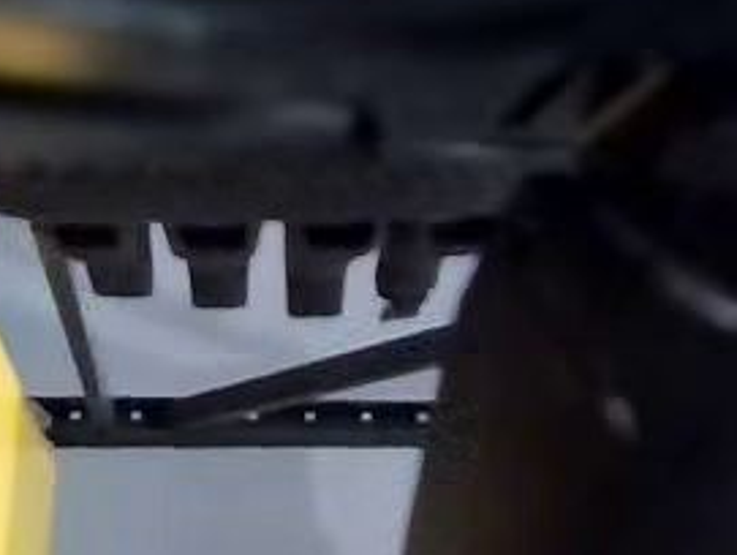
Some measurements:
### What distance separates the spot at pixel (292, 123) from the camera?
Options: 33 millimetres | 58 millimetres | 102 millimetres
58 millimetres

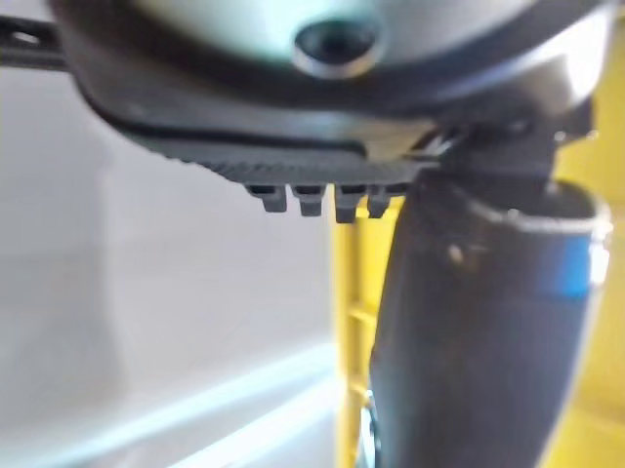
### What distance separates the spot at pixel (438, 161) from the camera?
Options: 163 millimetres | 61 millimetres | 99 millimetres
61 millimetres

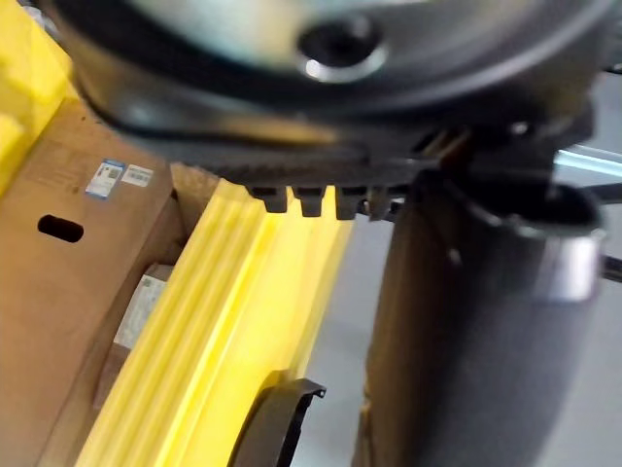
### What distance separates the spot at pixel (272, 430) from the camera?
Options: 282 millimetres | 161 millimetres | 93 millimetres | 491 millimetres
282 millimetres

